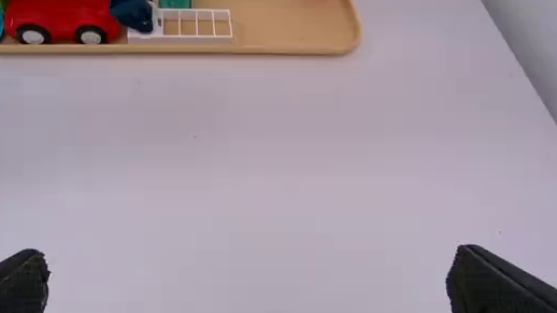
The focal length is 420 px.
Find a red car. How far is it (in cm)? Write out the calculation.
Pixel: (45, 14)
Edge pixels: (6, 11), (109, 11)
Apparent size = 109 - 6 = 103 px
Physical size ≈ 8.6 cm
Distance = focal length * physical size / apparent size = 420 * 8.6 / 103 = 35.1 cm
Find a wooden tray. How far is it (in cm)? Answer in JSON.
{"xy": [274, 20], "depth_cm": 43.5}
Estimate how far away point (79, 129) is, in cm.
34.0
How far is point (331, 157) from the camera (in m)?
0.35
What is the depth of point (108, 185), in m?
0.32
